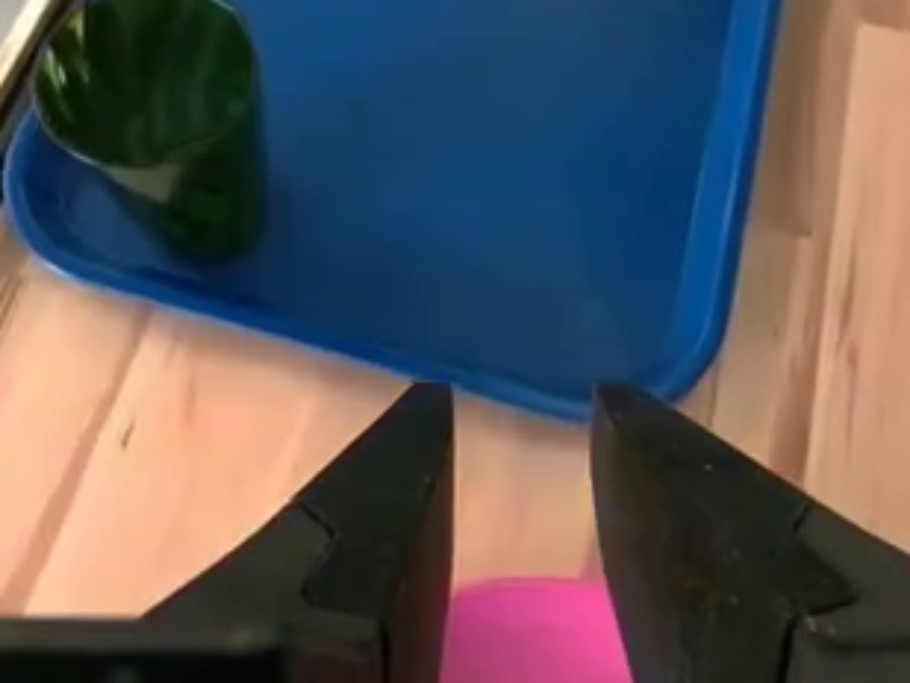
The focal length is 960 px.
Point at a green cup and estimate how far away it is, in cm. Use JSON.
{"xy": [148, 95], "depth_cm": 42.0}
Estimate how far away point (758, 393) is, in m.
0.447
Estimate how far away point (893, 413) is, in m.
0.444
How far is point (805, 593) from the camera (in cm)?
6.1
